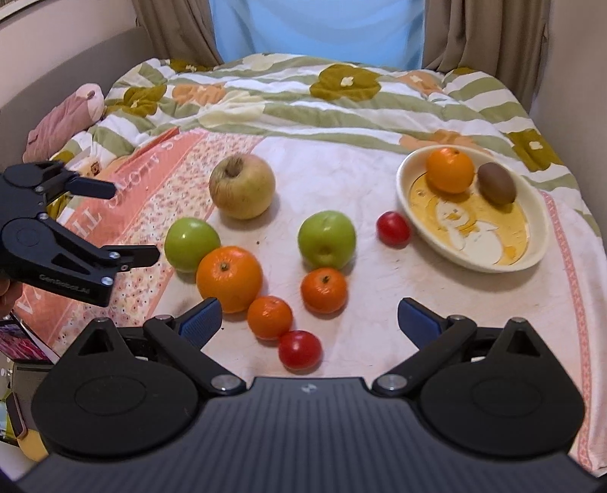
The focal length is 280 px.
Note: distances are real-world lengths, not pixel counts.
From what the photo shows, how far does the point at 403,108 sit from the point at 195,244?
76.4 cm

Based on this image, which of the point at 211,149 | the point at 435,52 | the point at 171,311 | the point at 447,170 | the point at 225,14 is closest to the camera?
the point at 171,311

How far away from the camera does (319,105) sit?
0.830m

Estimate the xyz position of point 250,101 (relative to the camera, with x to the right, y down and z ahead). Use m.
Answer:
(-0.201, -0.473, 0.906)

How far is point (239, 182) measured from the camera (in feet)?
0.893

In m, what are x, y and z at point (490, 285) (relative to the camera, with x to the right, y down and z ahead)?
(0.186, 0.051, 0.240)

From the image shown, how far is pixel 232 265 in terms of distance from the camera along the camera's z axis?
0.224 meters

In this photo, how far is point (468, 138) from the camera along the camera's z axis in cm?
69.6

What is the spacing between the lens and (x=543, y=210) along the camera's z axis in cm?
25.4

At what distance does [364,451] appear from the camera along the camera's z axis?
0.038 m

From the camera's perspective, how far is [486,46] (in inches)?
33.04

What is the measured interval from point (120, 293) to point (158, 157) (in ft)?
0.805

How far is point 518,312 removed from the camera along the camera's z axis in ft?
0.711

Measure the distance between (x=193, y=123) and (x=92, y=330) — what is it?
37.54 inches

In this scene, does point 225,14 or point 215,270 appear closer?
point 215,270

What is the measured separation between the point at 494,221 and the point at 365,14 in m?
1.367

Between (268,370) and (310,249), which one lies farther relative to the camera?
(310,249)
